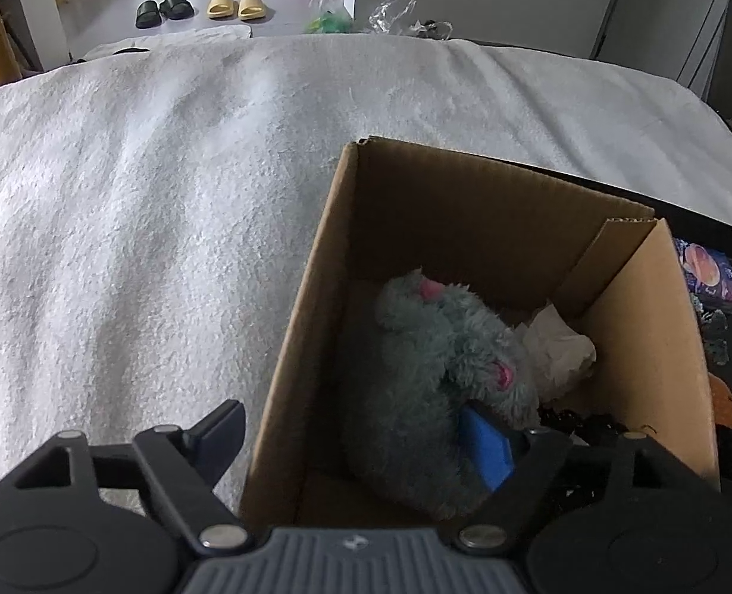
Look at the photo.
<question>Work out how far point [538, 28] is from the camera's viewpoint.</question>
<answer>It's 122.4 centimeters away.</answer>
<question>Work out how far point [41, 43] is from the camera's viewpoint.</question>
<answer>It's 102.8 centimeters away.</answer>
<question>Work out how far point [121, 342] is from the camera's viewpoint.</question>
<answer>It's 21.9 centimeters away.</answer>
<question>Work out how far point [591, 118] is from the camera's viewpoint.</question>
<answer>It's 38.2 centimeters away.</answer>
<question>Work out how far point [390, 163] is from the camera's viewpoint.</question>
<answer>It's 17.7 centimeters away.</answer>
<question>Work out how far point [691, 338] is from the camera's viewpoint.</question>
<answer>It's 13.5 centimeters away.</answer>
